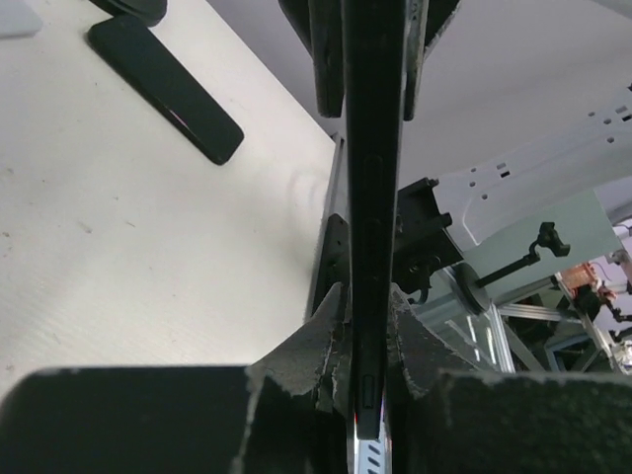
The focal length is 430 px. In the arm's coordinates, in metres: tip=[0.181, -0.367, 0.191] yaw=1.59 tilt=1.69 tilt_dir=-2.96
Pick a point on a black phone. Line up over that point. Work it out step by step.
Black phone: at (123, 41)
Where the gripper would land: (99, 440)
Offset right in the image ≈ -0.144 m, after correcting for the viewing angle (in raw pixels, the point is right of the landing spot)
Offset up in the image ≈ 0.284 m
Image right, in the arm's axes = (cos(yaw), sin(yaw)) = (cos(1.59), sin(1.59)) = (-0.019, 1.000)
Image up, in the arm's axes = (-sin(yaw), cos(yaw)) = (-1.000, -0.019)
Move = offset right × image right + offset up × image up = -0.144 × (-0.019, 1.000) + 0.284 × (-1.000, -0.019) = (-0.281, -0.149) m
Goal = tip + move = (0.181, -0.367) + (-0.281, -0.149) = (-0.100, -0.516) m
Distance to move = √((-0.281)² + (-0.149)²) = 0.318 m
Lined up already (within 0.02 m)? 0.318 ≥ 0.02, so no
